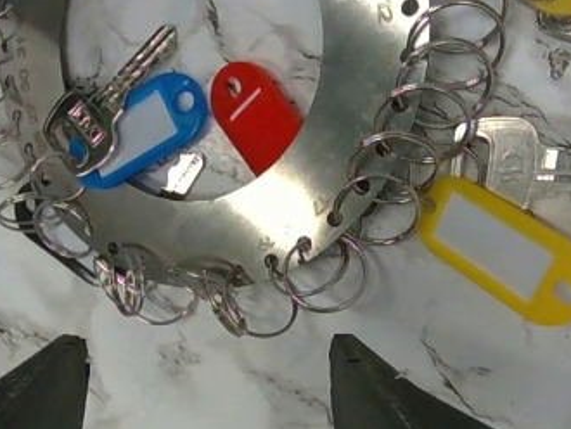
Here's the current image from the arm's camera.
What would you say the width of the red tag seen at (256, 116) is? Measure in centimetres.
around 2.0 centimetres

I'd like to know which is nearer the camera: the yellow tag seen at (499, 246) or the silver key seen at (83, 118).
the yellow tag

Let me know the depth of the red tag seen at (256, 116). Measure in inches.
around 7.5 inches

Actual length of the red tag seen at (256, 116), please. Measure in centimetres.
around 3.0 centimetres

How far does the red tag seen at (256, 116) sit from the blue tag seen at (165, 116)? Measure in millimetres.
around 30 millimetres

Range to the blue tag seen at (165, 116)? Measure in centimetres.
around 20.2 centimetres

